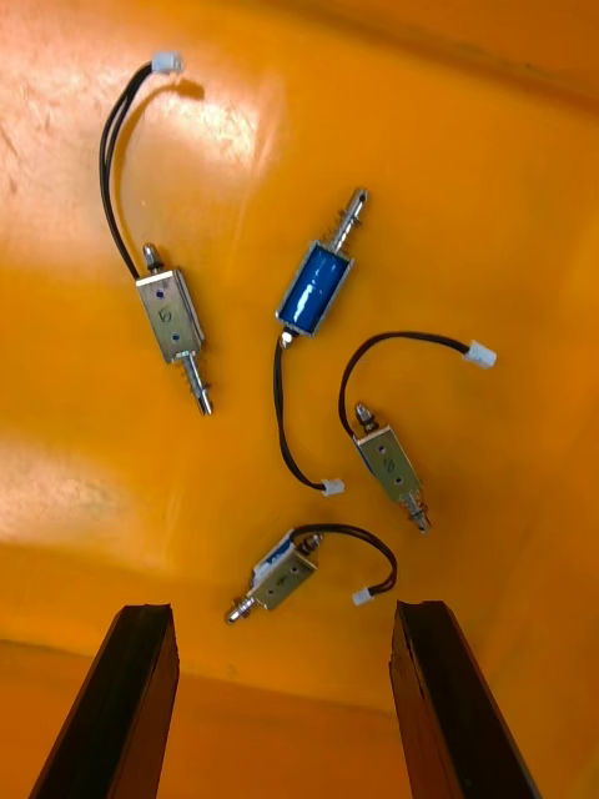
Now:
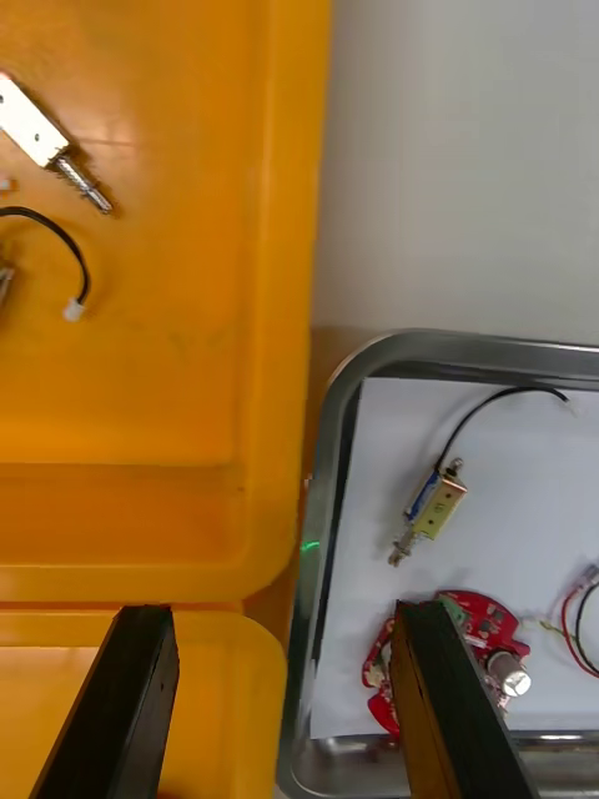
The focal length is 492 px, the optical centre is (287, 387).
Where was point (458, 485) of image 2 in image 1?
out of view
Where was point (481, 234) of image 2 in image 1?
out of view
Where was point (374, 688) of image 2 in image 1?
out of view
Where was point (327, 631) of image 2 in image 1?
out of view
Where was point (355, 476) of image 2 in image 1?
hidden
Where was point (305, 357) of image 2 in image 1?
out of view
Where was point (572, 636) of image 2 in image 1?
out of view
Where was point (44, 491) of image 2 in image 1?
[291, 743]
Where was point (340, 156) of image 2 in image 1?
out of view
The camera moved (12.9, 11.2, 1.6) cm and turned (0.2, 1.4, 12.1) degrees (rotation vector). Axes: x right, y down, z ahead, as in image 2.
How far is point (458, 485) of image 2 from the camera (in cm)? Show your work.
In image 1: out of view, so can't triangulate
Depth ≈ 22.3 cm
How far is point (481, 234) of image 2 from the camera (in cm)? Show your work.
In image 1: out of view, so can't triangulate
Depth ≈ 20.9 cm
